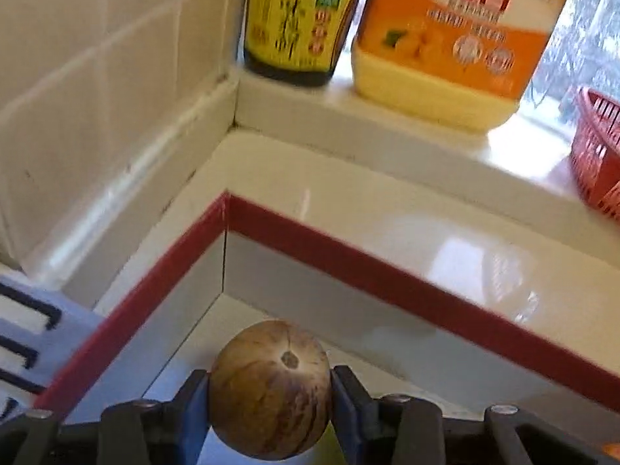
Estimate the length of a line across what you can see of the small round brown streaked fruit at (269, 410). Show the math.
Physical size ≈ 4.0 cm
Opposite edges: (269, 321), (269, 460)
Size in the image = 460 − 321 = 139 px
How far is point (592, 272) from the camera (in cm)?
35.6
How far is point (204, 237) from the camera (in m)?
0.201
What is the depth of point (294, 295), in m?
0.227
